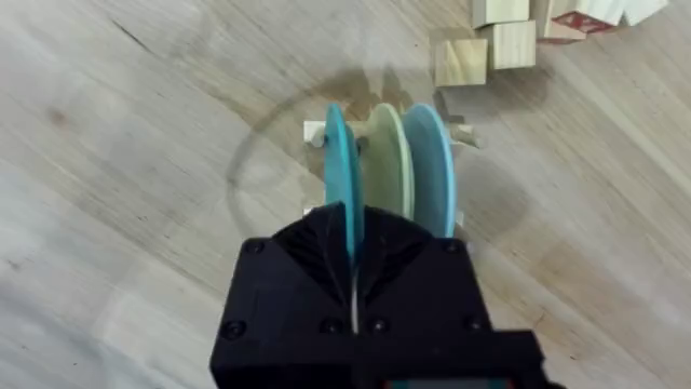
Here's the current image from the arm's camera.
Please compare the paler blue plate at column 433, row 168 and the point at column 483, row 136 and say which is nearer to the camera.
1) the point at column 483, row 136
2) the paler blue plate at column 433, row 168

2)

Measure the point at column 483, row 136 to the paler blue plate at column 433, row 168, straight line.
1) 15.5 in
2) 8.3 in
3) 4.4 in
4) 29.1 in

3)

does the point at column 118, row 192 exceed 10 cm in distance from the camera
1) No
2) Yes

2)

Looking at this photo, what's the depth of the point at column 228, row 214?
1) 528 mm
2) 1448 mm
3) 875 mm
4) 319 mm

4)

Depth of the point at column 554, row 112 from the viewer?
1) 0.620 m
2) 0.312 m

2)

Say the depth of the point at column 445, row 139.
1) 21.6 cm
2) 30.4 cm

1)

